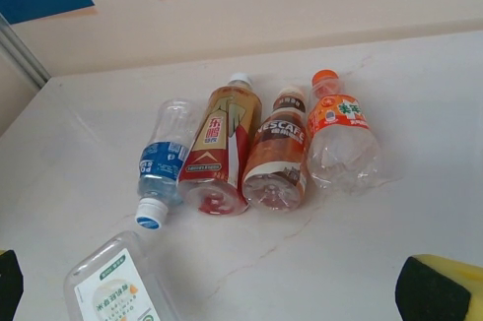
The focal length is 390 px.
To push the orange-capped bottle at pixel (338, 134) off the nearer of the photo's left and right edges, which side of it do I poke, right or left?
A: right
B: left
B
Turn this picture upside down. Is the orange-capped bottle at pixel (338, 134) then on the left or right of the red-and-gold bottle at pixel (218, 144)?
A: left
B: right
A
